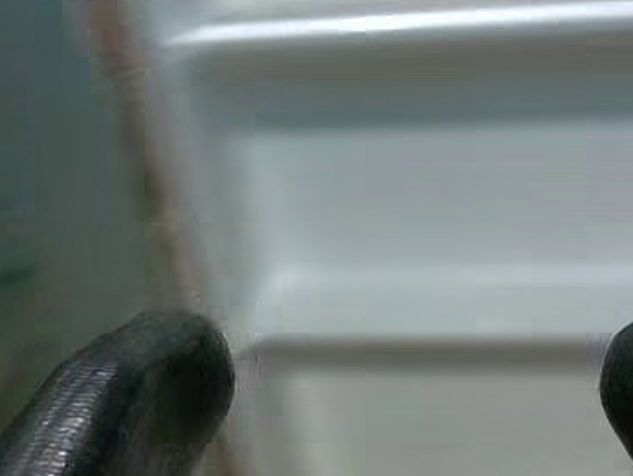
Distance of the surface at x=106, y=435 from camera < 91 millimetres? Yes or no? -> Yes.
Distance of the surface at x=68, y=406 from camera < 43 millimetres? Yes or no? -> No.
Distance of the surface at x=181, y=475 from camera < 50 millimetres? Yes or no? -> No.
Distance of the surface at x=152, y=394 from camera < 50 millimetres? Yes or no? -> No.
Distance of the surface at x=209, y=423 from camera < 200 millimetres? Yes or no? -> Yes.
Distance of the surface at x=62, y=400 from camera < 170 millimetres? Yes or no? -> Yes.
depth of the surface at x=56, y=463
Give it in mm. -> 64 millimetres.
